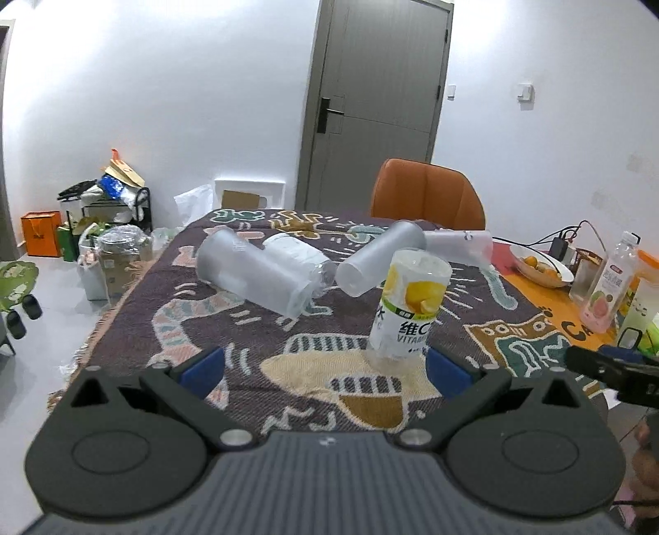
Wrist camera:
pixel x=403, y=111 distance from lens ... 1.7 m
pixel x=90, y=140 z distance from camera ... 1.4 m
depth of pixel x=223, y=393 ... 0.3 m
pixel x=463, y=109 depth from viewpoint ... 1.5 m
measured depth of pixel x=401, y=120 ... 1.7 m
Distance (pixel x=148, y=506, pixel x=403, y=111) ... 2.1 m
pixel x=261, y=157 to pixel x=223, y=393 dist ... 1.7 m
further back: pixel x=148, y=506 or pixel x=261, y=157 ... pixel x=261, y=157
